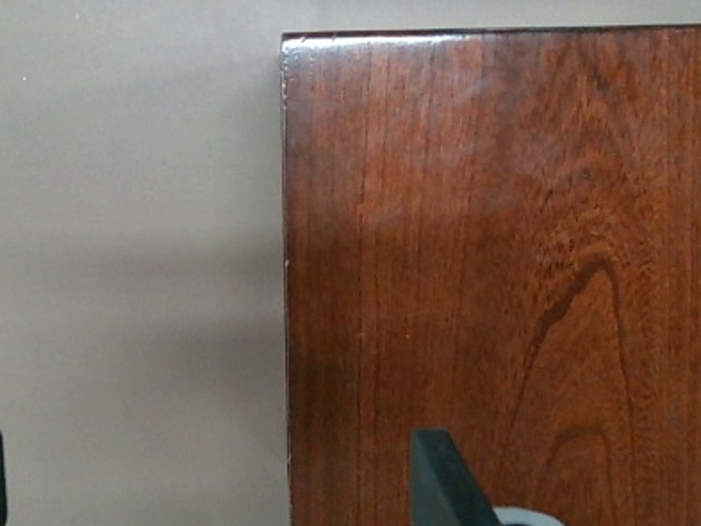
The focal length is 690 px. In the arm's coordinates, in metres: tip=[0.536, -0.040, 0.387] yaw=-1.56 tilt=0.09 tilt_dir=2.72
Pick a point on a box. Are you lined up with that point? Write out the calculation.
Box: pixel (550, 293)
Where the gripper would land: (257, 189)
Gap right in the image ≈ 0.153 m
Gap up in the image ≈ -0.022 m
Image right, in the arm's axes = (cos(yaw), sin(yaw)) = (cos(-1.56), sin(-1.56)) = (0.011, -1.000)
Image up, in the arm's axes = (-sin(yaw), cos(yaw)) = (1.000, 0.011)
Move = gap right × image right + gap up × image up = 0.153 × (0.011, -1.000) + (-0.022) × (1.000, 0.011) = (-0.020, -0.153) m
Goal = tip + move = (0.536, -0.040) + (-0.020, -0.153) = (0.516, -0.193) m
Distance to move = √((-0.020)² + (-0.153)²) = 0.154 m
Lined up (within 0.02 m)? 0.154 ≥ 0.02, so no
